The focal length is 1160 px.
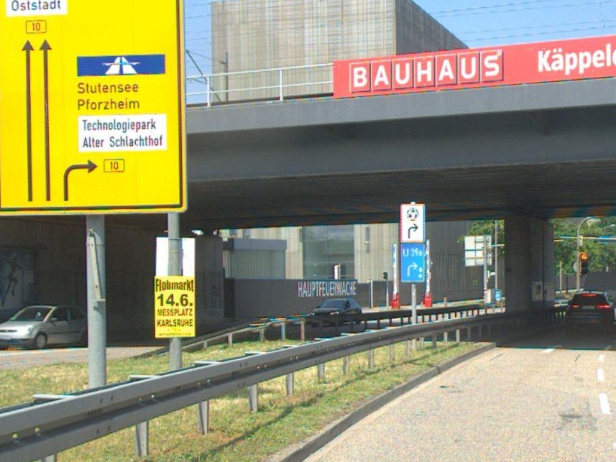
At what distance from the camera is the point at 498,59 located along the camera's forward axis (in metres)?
31.0

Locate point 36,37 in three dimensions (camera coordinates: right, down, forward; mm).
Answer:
(-3402, -2329, 15320)

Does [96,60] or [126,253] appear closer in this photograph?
[96,60]

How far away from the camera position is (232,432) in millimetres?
12003

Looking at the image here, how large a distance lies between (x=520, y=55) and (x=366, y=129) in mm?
5984

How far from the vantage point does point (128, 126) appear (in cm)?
1501

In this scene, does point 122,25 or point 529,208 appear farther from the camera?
point 529,208

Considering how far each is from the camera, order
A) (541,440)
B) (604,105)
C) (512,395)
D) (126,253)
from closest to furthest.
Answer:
(541,440) < (512,395) < (604,105) < (126,253)

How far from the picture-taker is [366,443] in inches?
488

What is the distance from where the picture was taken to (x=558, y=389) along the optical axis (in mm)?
19449

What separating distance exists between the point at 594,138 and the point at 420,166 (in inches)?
207

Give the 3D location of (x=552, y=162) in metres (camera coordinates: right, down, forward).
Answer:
(6.86, -1.87, 32.29)

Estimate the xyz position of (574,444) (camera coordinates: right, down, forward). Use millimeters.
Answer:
(2910, 2222, 12393)

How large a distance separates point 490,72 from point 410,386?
45.7 feet

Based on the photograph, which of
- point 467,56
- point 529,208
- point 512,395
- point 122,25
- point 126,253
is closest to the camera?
point 122,25

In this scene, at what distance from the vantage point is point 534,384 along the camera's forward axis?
20472mm

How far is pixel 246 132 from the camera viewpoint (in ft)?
113

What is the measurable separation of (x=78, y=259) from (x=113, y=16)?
129 ft

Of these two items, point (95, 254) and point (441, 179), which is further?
point (95, 254)

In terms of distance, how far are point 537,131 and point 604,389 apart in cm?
1426

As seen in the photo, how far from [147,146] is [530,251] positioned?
38857 mm

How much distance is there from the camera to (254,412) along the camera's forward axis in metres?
13.9

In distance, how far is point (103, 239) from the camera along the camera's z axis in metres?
55.7
